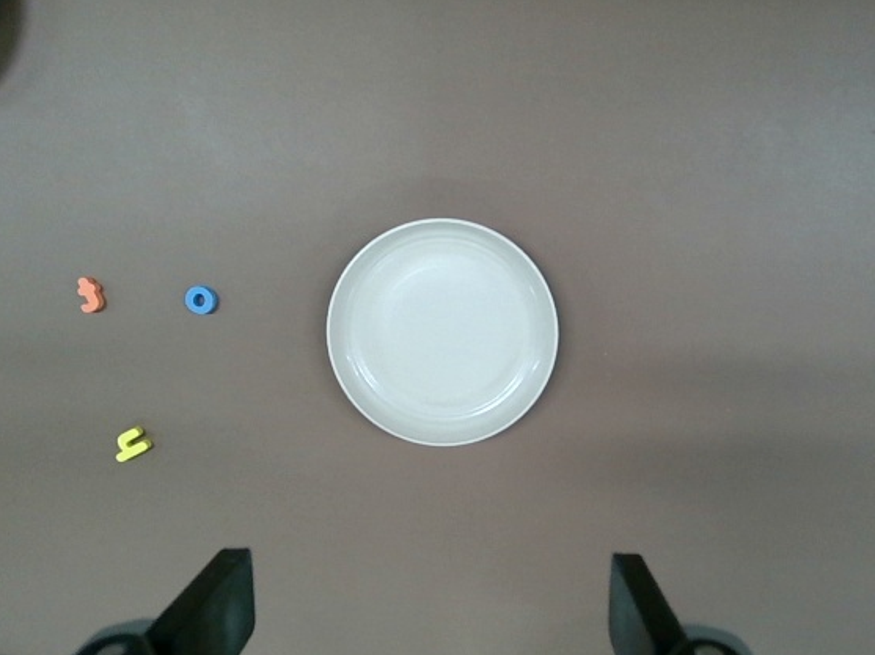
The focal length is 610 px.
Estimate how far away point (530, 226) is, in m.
0.527
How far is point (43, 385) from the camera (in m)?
0.564
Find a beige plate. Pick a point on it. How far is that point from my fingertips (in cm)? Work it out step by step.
Where the fingertips would meet: at (436, 566), depth ≈ 16.4 cm
Beige plate: at (442, 332), depth ≈ 54.2 cm
Forward = object depth - fingertip depth = 54.2 - 16.4 = 37.8 cm
Right of the fingertips ≈ -2.0 cm
Down from the fingertips ≈ -7.1 cm
Total distance = √(forward² + right² + down²) = √(37.8² + (-2.0)² + (-7.1)²) = 38.5 cm
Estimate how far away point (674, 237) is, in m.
0.526
